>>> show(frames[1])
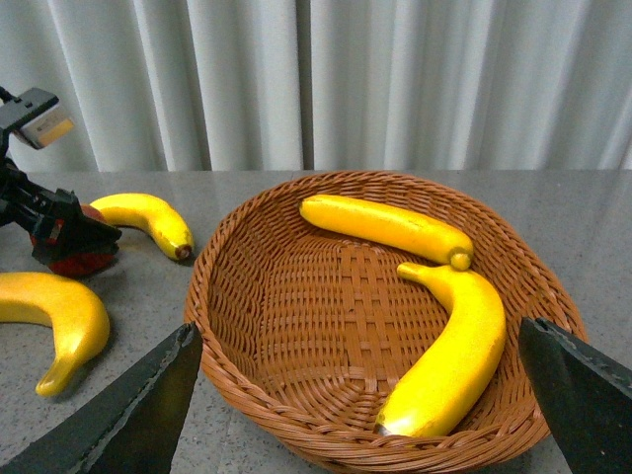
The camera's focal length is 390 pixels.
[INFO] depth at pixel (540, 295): 0.27 m
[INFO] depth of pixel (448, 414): 0.21 m
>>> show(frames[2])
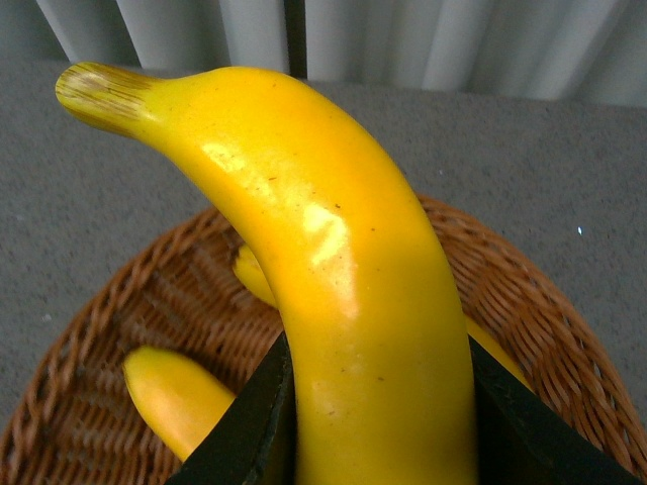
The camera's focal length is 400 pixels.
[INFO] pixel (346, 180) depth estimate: 0.07 m
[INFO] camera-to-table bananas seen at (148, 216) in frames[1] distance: 0.44 m
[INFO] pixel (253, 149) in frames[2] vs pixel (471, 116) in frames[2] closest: pixel (253, 149) in frames[2]
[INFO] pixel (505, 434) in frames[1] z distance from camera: 0.17 m
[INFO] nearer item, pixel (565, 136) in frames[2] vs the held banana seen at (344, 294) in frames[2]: the held banana seen at (344, 294) in frames[2]
